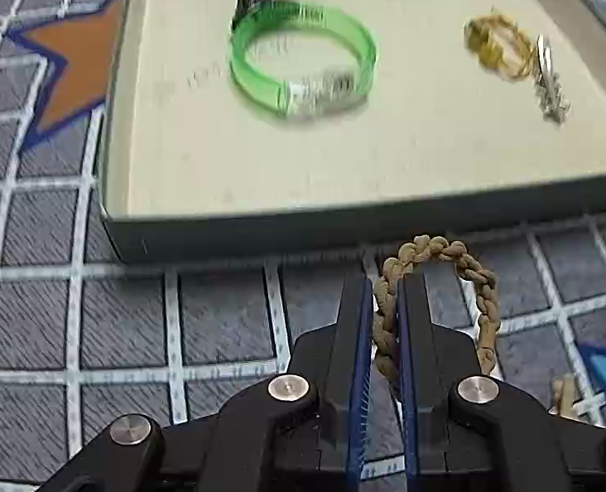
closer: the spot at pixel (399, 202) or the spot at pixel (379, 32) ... spot at pixel (399, 202)
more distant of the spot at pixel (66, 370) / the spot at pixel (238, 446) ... spot at pixel (66, 370)
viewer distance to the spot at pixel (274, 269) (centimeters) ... 20.2
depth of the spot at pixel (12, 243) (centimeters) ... 19.4
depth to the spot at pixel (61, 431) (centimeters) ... 16.2
